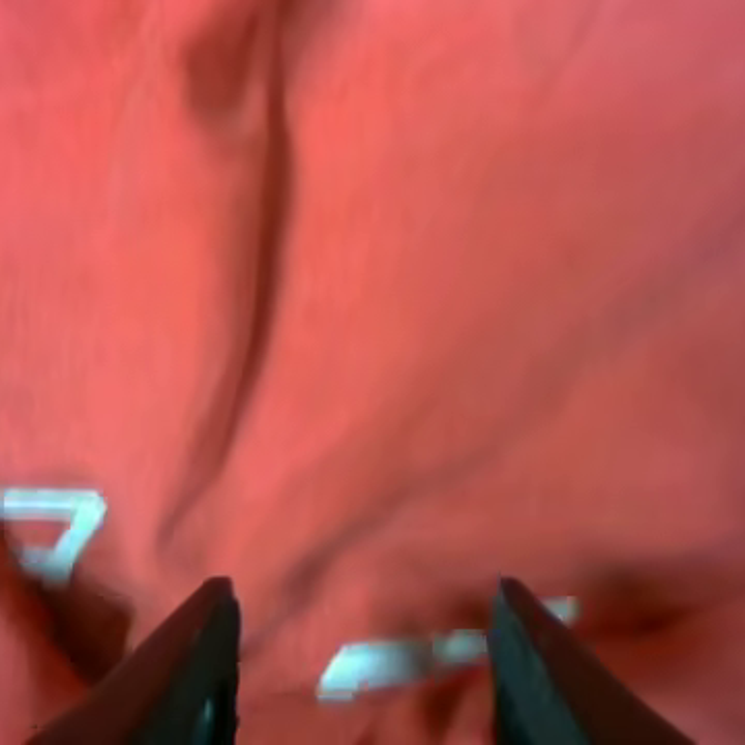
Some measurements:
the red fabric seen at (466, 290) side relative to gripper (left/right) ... right
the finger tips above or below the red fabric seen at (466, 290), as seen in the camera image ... below
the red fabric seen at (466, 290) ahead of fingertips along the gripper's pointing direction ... 5.5 cm
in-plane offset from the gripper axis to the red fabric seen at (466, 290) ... 2.0 cm right and 2.9 cm up
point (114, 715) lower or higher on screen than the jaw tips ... lower
